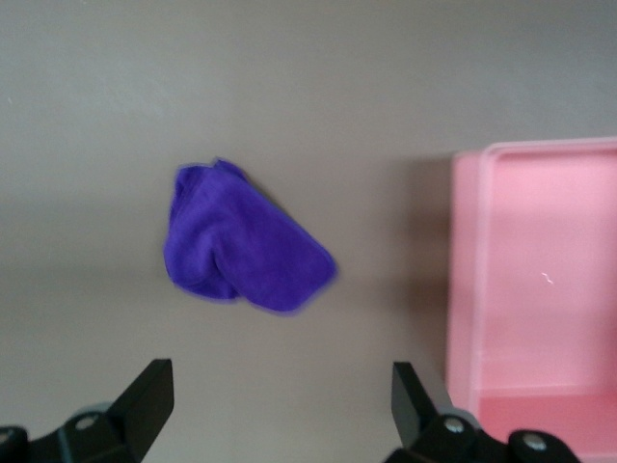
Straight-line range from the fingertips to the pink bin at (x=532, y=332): 40.5 cm.
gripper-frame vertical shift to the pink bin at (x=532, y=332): Down 9.4 cm.
